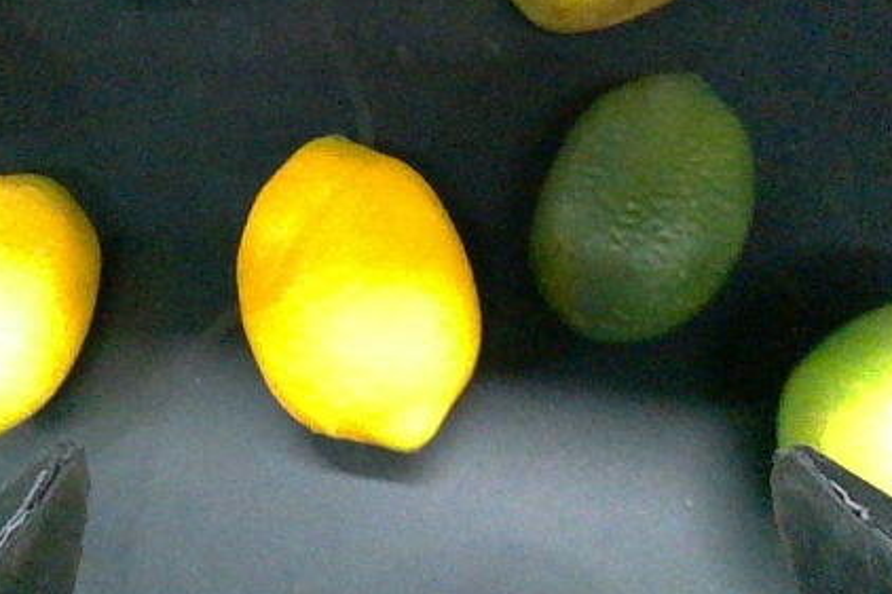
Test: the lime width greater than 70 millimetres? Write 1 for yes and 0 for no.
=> 0
